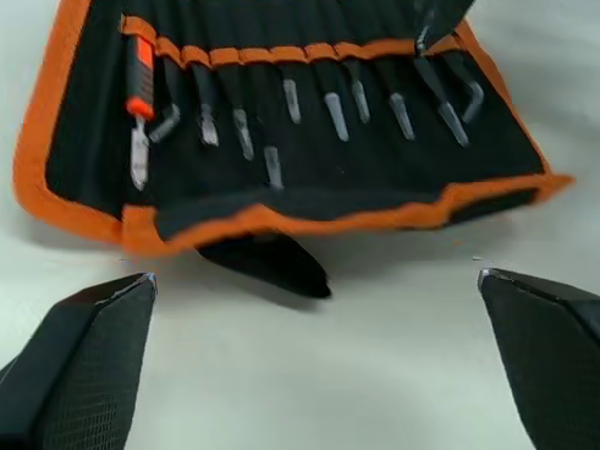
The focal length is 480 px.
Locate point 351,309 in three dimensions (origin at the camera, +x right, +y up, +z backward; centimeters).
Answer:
(1.7, -2.8, -15.7)

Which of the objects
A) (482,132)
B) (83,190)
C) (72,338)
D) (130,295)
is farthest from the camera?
(482,132)

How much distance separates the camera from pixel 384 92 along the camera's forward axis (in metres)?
0.222

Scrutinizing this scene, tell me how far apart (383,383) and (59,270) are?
10.8 centimetres

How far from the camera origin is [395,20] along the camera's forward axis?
253 mm

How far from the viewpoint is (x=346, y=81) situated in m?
0.222

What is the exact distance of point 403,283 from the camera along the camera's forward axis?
0.166 metres

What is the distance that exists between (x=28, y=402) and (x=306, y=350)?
3.93 inches

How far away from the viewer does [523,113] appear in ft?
0.753

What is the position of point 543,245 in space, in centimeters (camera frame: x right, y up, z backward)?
(9.0, -0.8, -18.1)

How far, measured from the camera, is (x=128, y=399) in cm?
8.2

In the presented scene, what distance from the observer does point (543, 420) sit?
8.0cm

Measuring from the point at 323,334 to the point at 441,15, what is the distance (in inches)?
5.94

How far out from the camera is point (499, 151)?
20.8 centimetres

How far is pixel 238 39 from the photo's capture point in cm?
22.7

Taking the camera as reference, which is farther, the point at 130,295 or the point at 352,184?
the point at 352,184

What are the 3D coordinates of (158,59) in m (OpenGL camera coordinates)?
(-0.061, 0.071, -0.205)

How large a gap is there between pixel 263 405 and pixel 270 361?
0.045 ft

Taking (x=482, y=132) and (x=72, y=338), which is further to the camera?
(x=482, y=132)

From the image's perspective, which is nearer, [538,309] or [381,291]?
[538,309]

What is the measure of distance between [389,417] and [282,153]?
0.103m

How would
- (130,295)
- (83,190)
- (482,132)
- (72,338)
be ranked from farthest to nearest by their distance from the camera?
1. (482,132)
2. (83,190)
3. (130,295)
4. (72,338)

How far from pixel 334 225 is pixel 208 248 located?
4.6 cm
